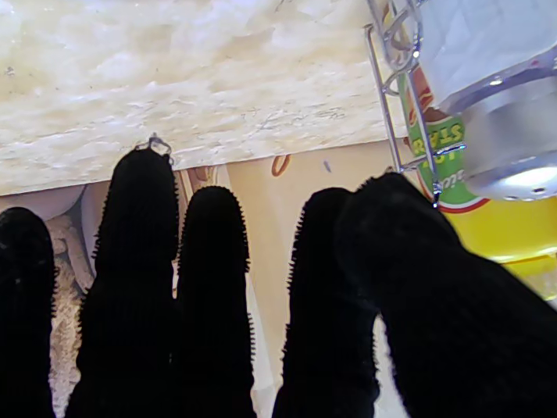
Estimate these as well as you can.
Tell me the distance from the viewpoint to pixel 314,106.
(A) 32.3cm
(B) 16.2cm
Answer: A
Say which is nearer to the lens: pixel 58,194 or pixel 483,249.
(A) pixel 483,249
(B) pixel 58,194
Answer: A
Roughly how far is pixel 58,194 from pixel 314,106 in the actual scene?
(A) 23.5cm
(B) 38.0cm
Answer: A
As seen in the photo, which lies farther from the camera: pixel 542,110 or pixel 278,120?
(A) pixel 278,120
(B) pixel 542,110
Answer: A
